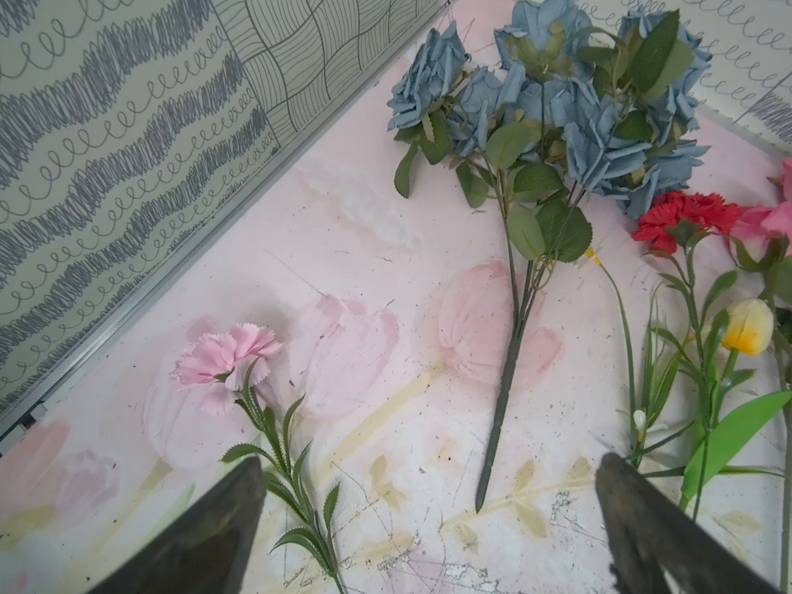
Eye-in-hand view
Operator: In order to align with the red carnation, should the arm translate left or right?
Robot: right
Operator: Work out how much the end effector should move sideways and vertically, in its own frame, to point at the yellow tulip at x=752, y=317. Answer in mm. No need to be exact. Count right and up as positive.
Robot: [258, -58]
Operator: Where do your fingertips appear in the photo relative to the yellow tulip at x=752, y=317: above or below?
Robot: below
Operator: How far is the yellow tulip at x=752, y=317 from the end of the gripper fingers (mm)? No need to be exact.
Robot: 313
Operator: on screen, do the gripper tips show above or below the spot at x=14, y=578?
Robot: above
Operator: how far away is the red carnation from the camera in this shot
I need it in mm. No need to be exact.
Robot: 274
